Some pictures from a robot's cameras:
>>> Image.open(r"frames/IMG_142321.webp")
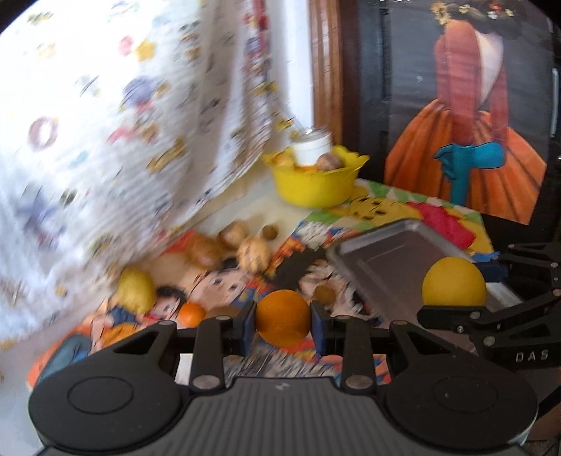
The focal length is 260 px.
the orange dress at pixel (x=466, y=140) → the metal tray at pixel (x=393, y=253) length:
575 millimetres
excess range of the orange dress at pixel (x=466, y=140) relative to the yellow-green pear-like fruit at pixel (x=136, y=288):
341 millimetres
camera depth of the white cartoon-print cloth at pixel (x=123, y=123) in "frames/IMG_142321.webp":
232 millimetres
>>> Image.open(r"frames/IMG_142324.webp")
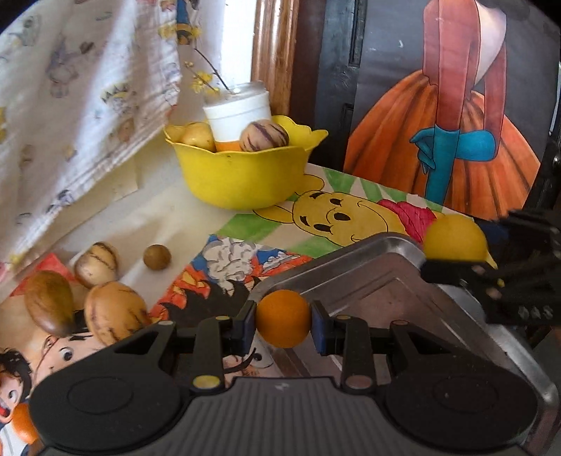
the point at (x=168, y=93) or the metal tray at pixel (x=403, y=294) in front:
The metal tray at pixel (x=403, y=294)
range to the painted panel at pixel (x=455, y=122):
503 millimetres
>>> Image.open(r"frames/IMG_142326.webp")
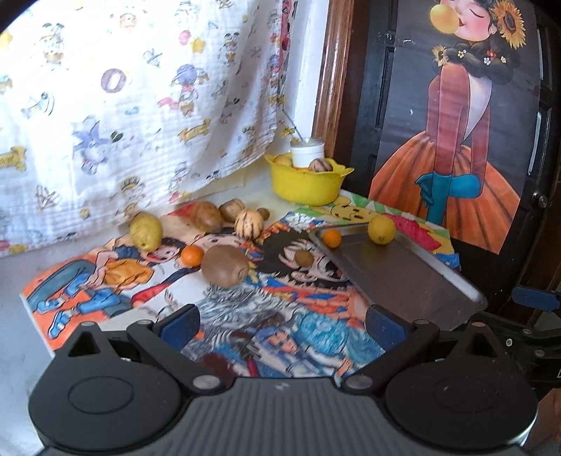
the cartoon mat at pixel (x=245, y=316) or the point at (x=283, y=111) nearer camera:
The cartoon mat at pixel (x=245, y=316)
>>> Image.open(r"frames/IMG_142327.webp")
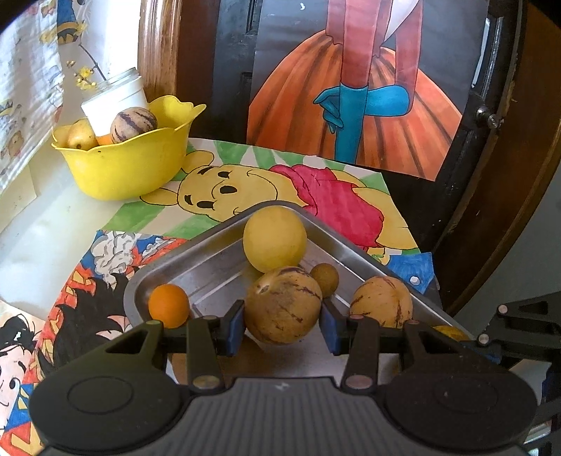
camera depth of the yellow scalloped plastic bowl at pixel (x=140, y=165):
255 millimetres
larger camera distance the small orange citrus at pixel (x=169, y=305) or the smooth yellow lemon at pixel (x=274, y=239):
The smooth yellow lemon
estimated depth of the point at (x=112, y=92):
205 millimetres
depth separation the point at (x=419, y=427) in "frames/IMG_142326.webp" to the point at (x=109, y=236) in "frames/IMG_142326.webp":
311 millimetres
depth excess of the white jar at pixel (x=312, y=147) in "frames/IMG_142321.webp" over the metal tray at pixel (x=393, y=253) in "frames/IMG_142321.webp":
77 millimetres
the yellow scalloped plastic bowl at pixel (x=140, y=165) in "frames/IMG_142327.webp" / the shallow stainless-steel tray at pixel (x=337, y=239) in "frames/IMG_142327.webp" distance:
232 millimetres
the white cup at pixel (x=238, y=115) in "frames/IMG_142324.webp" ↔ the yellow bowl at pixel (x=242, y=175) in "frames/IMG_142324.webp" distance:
72 millimetres
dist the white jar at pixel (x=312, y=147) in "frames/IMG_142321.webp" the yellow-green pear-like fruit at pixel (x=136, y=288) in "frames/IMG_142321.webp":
387 millimetres
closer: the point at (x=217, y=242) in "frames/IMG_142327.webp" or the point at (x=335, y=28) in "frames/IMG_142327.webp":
The point at (x=217, y=242) in "frames/IMG_142327.webp"
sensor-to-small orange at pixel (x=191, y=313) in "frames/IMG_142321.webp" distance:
281 millimetres
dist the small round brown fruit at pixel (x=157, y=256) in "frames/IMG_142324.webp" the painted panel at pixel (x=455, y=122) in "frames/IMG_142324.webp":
702 millimetres
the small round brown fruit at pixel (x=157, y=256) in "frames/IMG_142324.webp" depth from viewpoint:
237 millimetres
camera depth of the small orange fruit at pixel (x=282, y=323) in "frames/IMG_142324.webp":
132 millimetres
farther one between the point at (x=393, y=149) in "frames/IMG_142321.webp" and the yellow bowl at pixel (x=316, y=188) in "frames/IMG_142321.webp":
The point at (x=393, y=149) in "frames/IMG_142321.webp"
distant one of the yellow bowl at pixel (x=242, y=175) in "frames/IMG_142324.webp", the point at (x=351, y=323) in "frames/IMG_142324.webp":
The yellow bowl at pixel (x=242, y=175) in "frames/IMG_142324.webp"
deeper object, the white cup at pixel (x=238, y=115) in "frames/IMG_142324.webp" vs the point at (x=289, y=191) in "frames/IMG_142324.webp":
The point at (x=289, y=191) in "frames/IMG_142324.webp"
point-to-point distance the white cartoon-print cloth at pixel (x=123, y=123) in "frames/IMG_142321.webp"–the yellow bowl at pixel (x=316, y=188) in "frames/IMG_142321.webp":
352 millimetres
